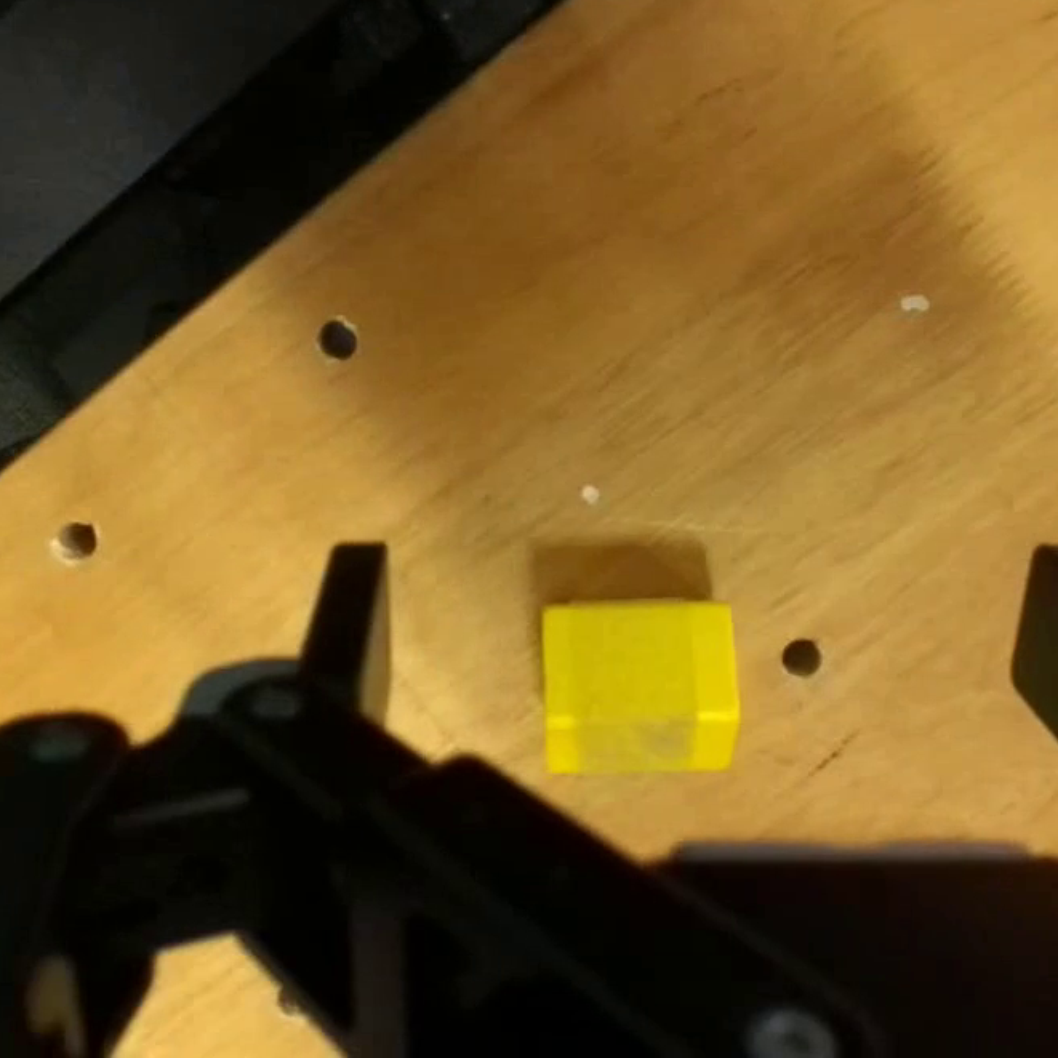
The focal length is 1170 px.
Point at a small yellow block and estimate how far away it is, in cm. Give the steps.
Position in the image: (639, 655)
Edges: (544, 689), (737, 683)
Span in the image = sqrt((737 - 544)^2 + (689 - 683)^2) = 193 px
Physical span: about 4.0 cm
Distance = focal length * physical span / span in the image = 1170 * 4.0 / 193 = 24.2 cm
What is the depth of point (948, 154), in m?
0.25
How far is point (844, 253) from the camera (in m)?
0.26
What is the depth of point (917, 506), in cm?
26.9
